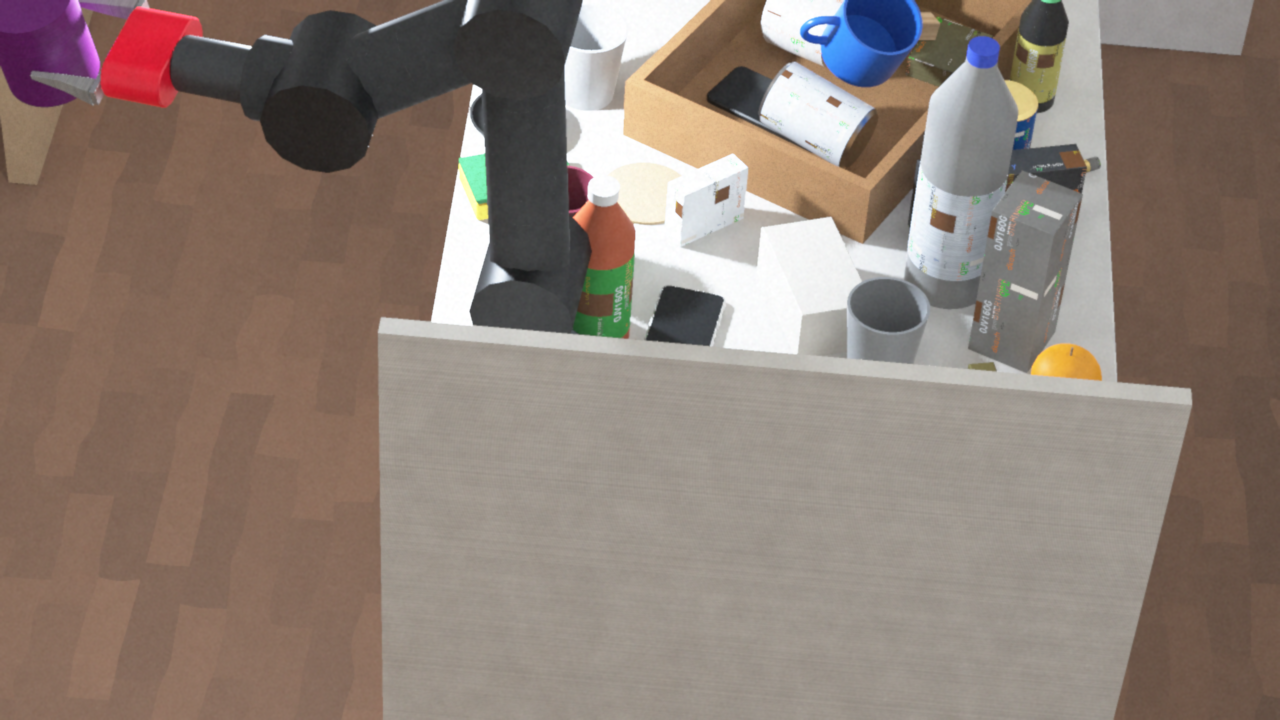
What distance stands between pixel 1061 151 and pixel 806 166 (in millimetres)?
267

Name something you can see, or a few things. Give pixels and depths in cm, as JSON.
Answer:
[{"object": "coaster", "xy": [644, 191], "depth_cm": 328.6}, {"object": "mug", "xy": [866, 39], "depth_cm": 337.8}]

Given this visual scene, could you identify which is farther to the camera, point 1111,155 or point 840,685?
point 1111,155

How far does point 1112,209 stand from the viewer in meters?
4.640

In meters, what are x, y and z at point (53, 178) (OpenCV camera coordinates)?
(-0.865, -0.268, 4.571)

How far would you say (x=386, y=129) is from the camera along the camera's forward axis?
468.7cm

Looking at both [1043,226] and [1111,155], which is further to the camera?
[1111,155]

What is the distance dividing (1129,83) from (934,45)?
147.8cm

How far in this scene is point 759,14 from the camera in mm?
3512

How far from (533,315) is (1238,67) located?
2262 mm

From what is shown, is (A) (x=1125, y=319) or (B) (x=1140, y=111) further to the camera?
(B) (x=1140, y=111)

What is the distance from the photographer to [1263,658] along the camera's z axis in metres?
4.027

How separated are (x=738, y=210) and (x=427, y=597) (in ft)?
1.875

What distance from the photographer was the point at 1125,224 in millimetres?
4617

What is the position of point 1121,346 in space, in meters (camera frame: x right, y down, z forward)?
(0.688, -0.019, 4.430)

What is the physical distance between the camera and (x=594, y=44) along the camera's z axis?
3.394 metres

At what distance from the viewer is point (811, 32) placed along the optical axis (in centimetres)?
339.9

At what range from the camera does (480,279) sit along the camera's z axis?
2941 mm
